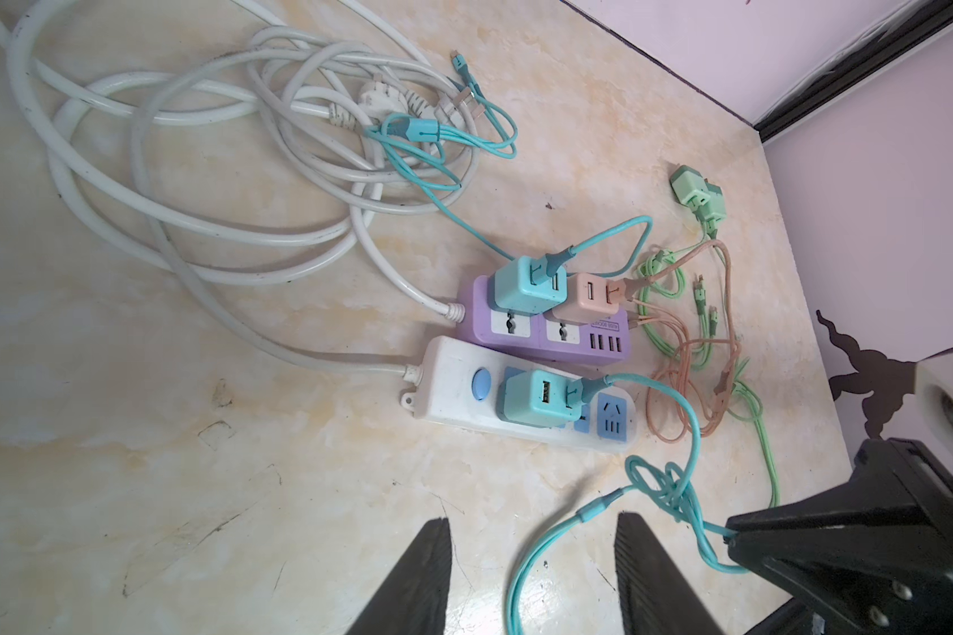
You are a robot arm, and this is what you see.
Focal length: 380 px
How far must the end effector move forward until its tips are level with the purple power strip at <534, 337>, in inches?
About 7.7 in along the axis.
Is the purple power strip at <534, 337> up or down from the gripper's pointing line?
Move the gripper down.
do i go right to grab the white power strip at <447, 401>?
No
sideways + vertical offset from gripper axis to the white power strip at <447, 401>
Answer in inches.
Move 2.0 in to the left and 2.5 in down.
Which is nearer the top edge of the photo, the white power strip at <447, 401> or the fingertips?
The white power strip at <447, 401> is closer to the top edge than the fingertips.
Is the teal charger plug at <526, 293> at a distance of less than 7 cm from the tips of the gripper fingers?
No
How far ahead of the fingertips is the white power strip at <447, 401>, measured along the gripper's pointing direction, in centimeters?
That'd be 13.6 cm.
